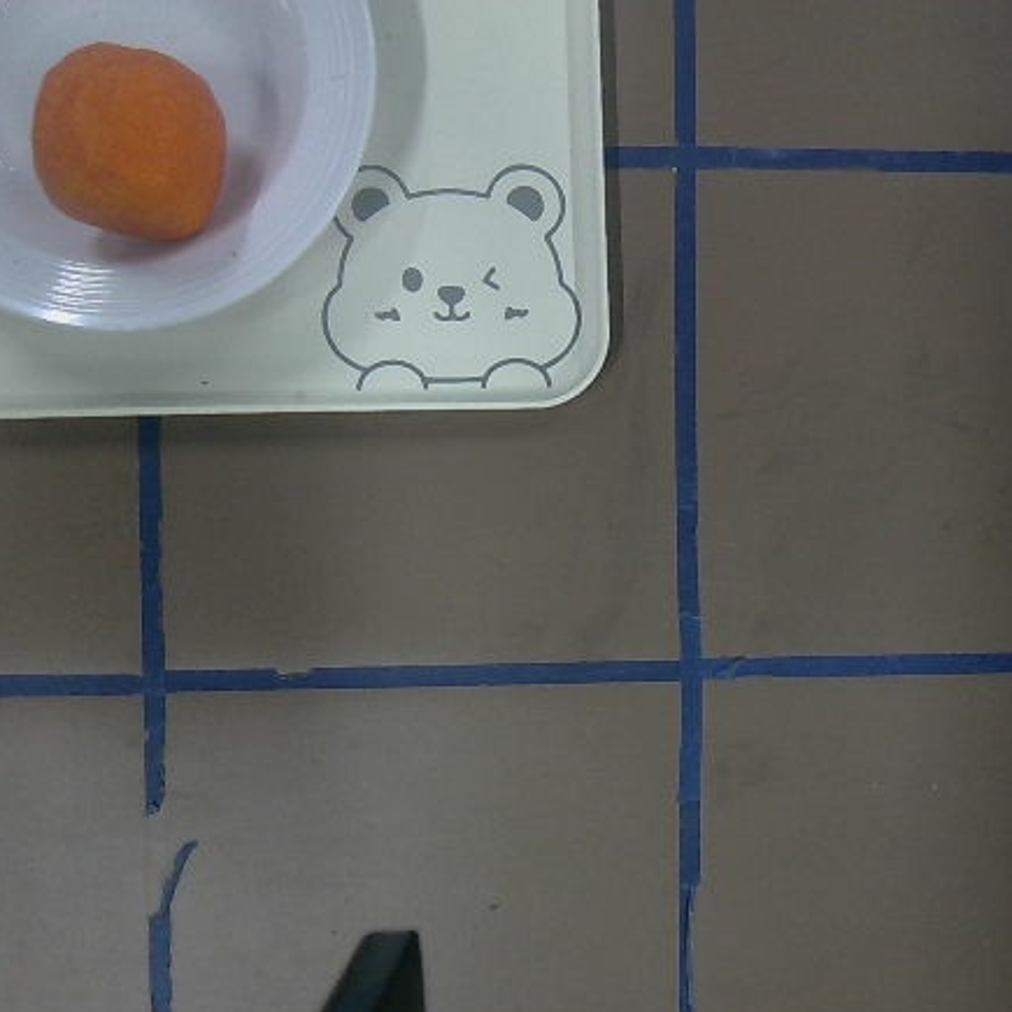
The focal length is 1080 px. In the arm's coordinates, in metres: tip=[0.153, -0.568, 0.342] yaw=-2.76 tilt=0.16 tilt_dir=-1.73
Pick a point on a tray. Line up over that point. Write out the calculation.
Tray: at (452, 291)
Going straight down, the gripper lands at: (635, 700)
Error right in the picture ≈ -0.080 m
Error up in the picture ≈ 0.190 m
Picture right, in the arm's axes = (cos(yaw), sin(yaw)) = (cos(-2.76), sin(-2.76)) = (-0.928, -0.372)
Picture up, in the arm's axes = (-sin(yaw), cos(yaw)) = (0.372, -0.928)
Move = error right · picture right + error up · picture up = -0.080 · (-0.928, -0.372) + 0.190 · (0.372, -0.928) = (0.145, -0.147) m
Target = tip + move = (0.153, -0.568) + (0.145, -0.147) = (0.298, -0.715) m
Distance to move = √(0.145² + (-0.147)²) = 0.206 m
Lined up before the move (within 0.02 m)? 0.206 ≥ 0.02, so no
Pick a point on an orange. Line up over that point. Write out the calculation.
Orange: at (131, 129)
Going straight down, the gripper lands at: (635, 700)
Error right in the picture ≈ -0.192 m
Error up in the picture ≈ 0.235 m
Picture right, in the arm's axes = (cos(yaw), sin(yaw)) = (cos(-2.76), sin(-2.76)) = (-0.928, -0.372)
Picture up, in the arm's axes = (-sin(yaw), cos(yaw)) = (0.372, -0.928)
Move = error right · picture right + error up · picture up = -0.192 · (-0.928, -0.372) + 0.235 · (0.372, -0.928) = (0.266, -0.147) m
Target = tip + move = (0.153, -0.568) + (0.266, -0.147) = (0.419, -0.715) m
Distance to move = √(0.266² + (-0.147)²) = 0.304 m
Lined up before the move (within 0.02 m)? 0.304 ≥ 0.02, so no
